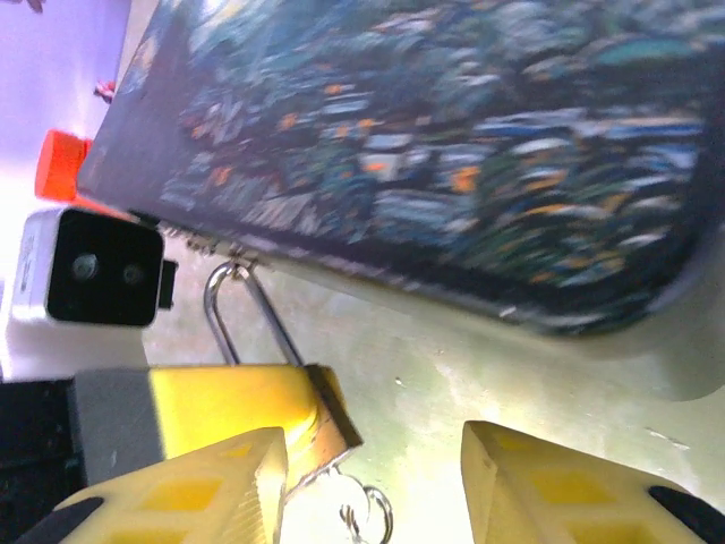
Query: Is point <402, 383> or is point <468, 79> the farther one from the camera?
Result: point <402, 383>
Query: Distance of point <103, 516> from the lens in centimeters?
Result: 6.0
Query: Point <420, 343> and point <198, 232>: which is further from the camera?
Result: point <420, 343>
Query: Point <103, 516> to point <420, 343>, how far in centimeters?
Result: 14.8
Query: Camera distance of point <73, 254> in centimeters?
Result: 14.9
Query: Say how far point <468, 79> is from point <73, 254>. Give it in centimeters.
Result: 14.3
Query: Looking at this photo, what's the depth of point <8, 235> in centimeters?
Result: 61.6
